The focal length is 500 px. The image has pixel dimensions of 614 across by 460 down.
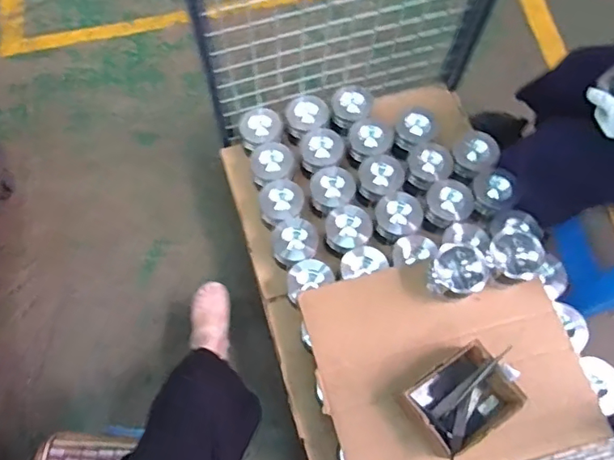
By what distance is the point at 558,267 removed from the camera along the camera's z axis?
121.8 cm

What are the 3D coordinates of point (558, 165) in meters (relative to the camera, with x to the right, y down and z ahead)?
(0.547, -0.139, 1.176)

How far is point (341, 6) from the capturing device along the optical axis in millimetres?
1132

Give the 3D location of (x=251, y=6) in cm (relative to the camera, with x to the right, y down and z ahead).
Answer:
(-11.8, -45.7, 104.8)

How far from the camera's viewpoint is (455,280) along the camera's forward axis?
1.130m

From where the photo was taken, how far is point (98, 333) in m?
1.432

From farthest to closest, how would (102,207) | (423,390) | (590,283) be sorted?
(102,207), (590,283), (423,390)

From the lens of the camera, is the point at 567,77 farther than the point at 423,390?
Yes

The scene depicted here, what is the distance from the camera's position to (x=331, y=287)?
1.187 metres

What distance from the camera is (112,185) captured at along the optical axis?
5.286 feet

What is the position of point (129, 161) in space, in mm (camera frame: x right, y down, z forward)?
(-599, -230, 1638)

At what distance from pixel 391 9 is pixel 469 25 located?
0.778ft

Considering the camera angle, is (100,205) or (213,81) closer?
(213,81)

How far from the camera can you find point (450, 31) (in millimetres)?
1321

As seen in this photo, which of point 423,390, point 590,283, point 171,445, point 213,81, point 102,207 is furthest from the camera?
point 102,207

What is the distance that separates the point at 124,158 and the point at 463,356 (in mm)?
1215

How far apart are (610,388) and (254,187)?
0.935 metres

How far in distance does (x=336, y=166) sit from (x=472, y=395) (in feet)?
2.065

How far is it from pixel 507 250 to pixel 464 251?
10.2 centimetres

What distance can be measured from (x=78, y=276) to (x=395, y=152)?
101.4cm

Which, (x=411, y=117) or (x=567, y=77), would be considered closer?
(x=567, y=77)

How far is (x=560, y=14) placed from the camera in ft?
7.099

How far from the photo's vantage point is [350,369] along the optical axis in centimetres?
111.1
